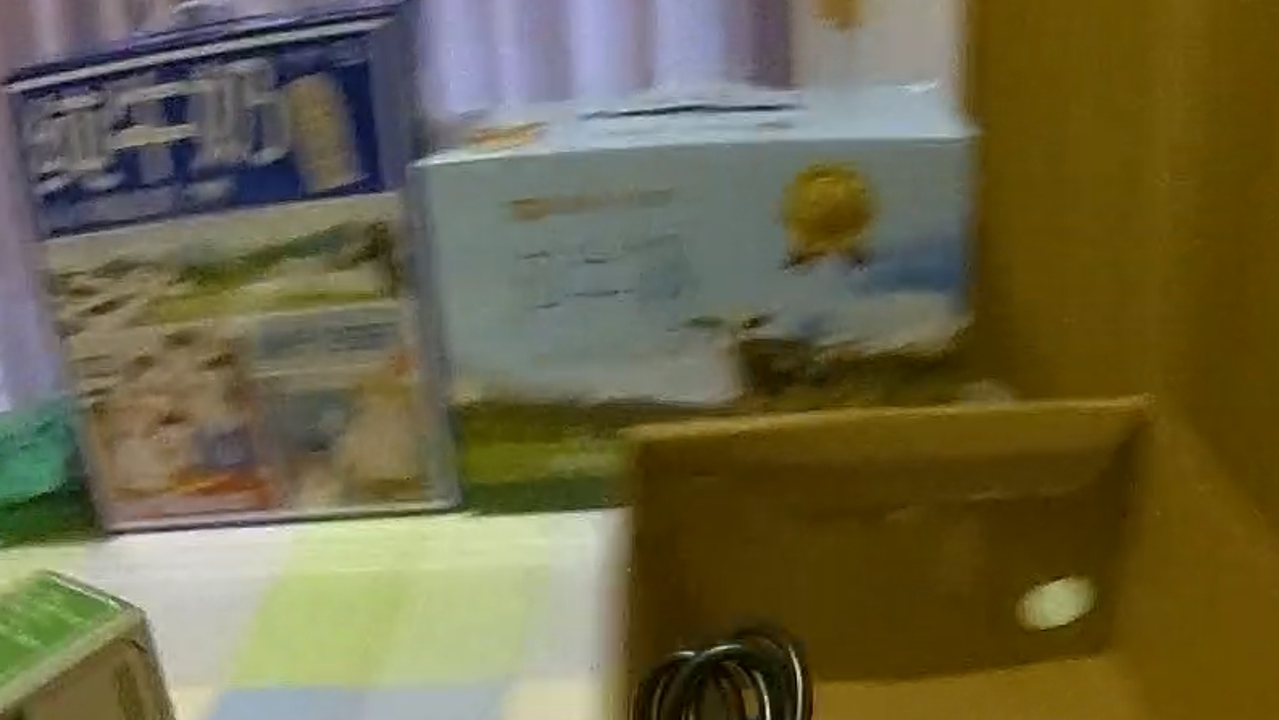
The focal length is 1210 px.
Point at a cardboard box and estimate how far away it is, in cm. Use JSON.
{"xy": [654, 257], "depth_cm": 58.6}
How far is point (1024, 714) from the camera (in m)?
0.50
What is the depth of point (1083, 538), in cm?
49.3
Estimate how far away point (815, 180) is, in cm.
56.8
